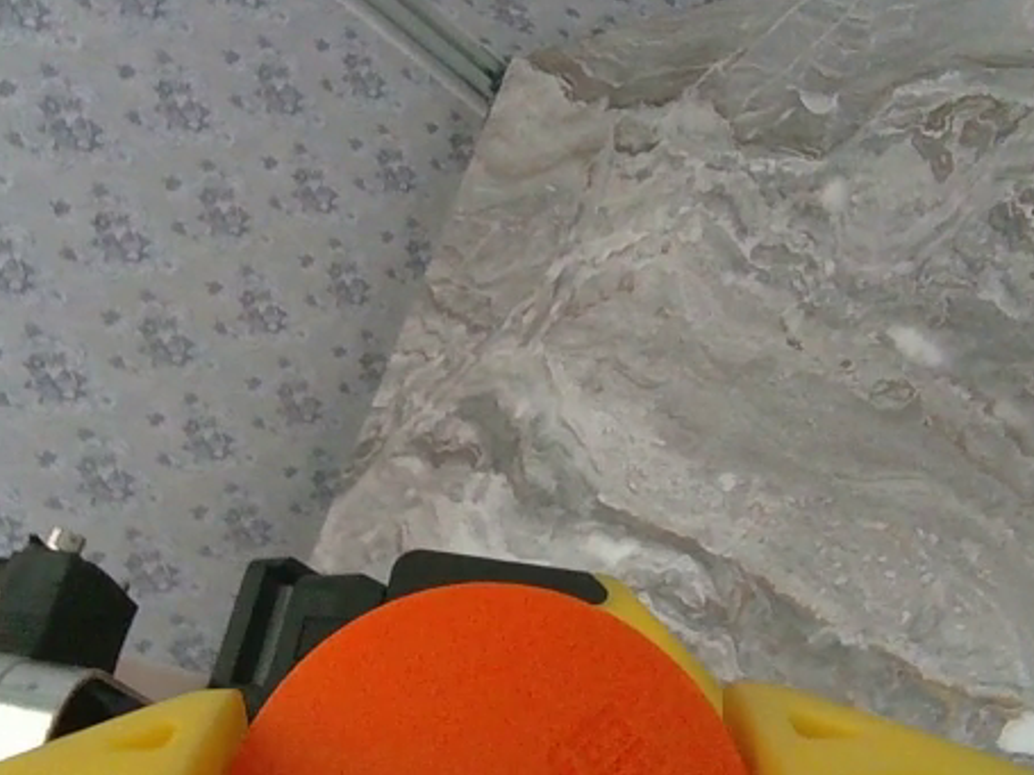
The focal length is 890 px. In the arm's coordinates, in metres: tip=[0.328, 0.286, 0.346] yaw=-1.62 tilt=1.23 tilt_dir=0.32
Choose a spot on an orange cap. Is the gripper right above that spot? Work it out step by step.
Orange cap: pixel (485, 767)
Where the gripper would land: (481, 734)
Offset right in the image ≈ 0.009 m
Offset up in the image ≈ -0.007 m
Image right, in the arm's axes = (cos(yaw), sin(yaw)) = (cos(-1.62), sin(-1.62)) = (-0.049, -0.999)
Image up, in the arm's axes = (-sin(yaw), cos(yaw)) = (0.999, -0.049)
Move = offset right · image right + offset up · image up = 0.009 · (-0.049, -0.999) + (-0.007) · (0.999, -0.049) = (-0.007, -0.009) m
New position = tip + move = (0.328, 0.286) + (-0.007, -0.009) = (0.321, 0.277) m
Length of the move = √((-0.007)² + (-0.009)²) = 0.011 m
Lined up (within 0.02 m)? 0.011 < 0.02, so yes
